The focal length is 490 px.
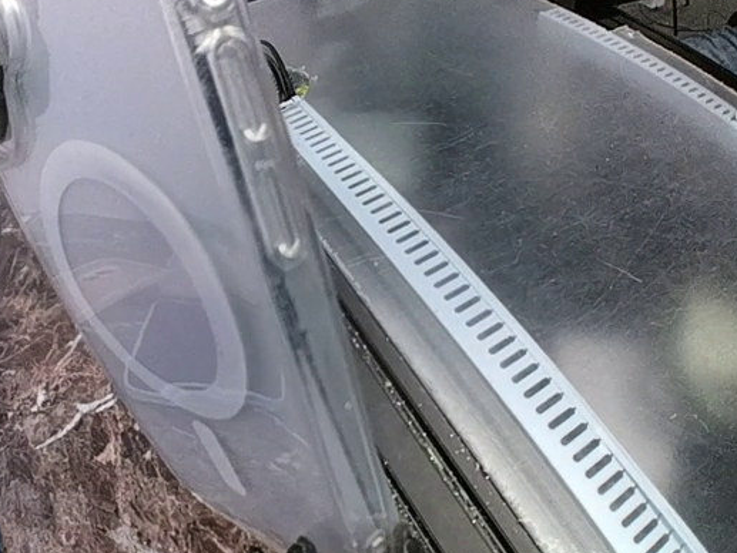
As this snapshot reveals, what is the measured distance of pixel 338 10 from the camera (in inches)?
22.78

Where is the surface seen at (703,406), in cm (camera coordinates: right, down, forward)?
(19.2, 7.1, 22.7)

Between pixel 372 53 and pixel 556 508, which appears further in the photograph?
pixel 372 53

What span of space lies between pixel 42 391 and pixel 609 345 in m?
0.371

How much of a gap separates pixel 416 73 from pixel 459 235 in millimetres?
217

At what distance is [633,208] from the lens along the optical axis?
320 mm

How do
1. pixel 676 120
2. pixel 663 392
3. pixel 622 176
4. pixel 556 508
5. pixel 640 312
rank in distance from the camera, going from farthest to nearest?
pixel 676 120
pixel 622 176
pixel 640 312
pixel 663 392
pixel 556 508

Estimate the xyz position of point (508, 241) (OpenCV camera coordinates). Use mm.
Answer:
(92, -23, 313)

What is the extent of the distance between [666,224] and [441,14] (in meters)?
0.384

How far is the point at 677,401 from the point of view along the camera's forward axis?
9.12 inches

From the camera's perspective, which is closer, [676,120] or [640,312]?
[640,312]

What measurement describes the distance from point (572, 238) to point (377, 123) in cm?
19.3

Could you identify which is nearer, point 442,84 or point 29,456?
point 29,456

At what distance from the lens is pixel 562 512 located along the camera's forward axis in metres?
0.208

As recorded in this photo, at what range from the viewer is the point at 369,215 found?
34.0cm

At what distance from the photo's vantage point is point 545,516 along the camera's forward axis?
0.684 ft

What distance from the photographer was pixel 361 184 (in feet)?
1.185

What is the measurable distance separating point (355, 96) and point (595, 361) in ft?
1.034

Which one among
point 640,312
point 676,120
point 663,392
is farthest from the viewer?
point 676,120

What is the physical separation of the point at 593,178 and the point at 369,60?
0.264 meters

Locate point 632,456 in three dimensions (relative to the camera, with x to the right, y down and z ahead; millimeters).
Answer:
(139, 92, 219)

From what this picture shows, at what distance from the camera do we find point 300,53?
510 mm

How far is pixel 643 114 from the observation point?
38.6 cm
